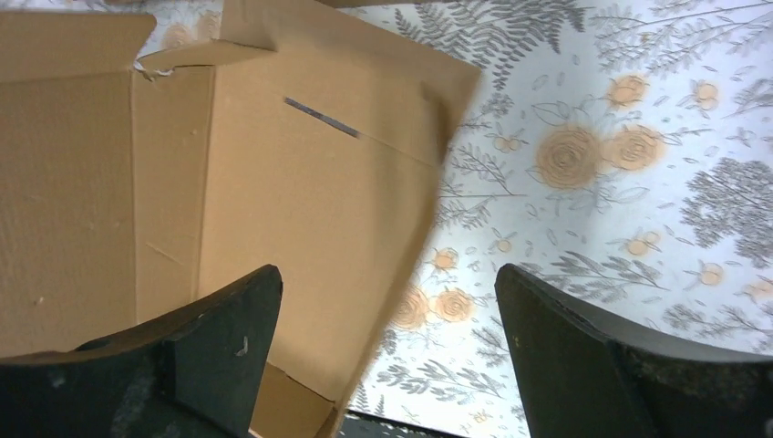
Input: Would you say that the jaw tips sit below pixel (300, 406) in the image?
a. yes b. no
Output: b
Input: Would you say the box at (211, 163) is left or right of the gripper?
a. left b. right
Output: a
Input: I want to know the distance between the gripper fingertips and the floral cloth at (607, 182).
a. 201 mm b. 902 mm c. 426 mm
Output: a
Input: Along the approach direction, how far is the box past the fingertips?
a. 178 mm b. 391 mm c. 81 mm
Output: a
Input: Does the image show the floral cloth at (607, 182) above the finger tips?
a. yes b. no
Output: a
